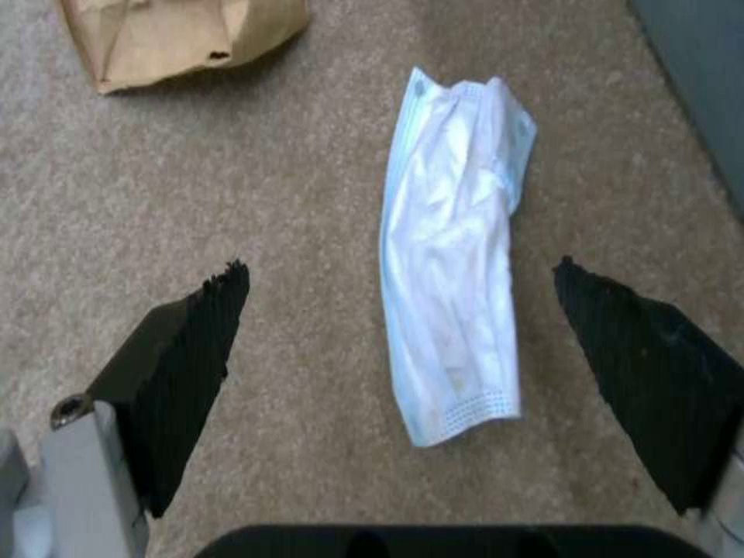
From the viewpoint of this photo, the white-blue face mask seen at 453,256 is 18 centimeters away.
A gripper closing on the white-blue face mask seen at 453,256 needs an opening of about 6 centimeters.
